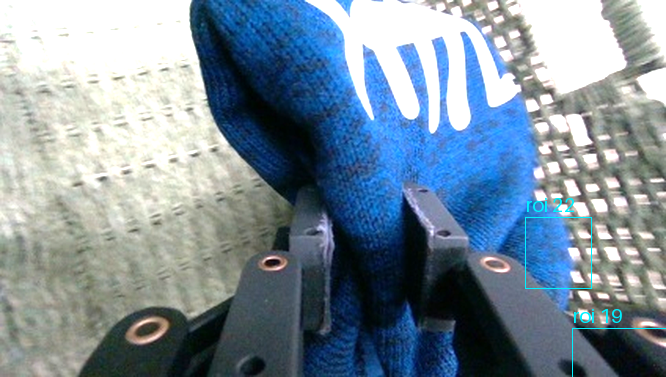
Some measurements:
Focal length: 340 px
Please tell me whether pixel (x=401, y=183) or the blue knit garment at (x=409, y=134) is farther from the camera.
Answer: The blue knit garment at (x=409, y=134).
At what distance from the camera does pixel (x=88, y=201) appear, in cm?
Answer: 15.6 cm.
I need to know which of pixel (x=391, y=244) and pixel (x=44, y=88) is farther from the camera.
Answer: Pixel (x=44, y=88).
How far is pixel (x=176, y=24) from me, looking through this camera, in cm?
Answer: 18.6 cm.
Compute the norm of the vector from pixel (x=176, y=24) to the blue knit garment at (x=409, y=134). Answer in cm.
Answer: 15.0 cm.
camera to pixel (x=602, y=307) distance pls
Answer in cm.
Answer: 20.7 cm.
